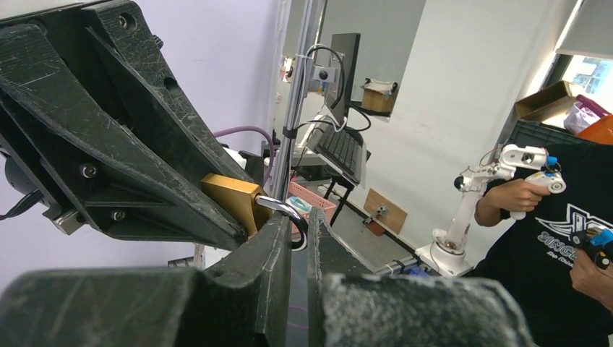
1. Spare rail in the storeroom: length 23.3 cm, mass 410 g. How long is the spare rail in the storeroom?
23.3 cm
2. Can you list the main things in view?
There's a padlock, two black grippers, a monitor, a keyboard, a metal pole, a white robot arm, a person in a black top, and some boxes.
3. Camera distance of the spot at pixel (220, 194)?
Approximately 140 mm
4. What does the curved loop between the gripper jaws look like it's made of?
It looks like shiny, polished metal.
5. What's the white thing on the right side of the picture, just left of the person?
It's a small white robot arm.
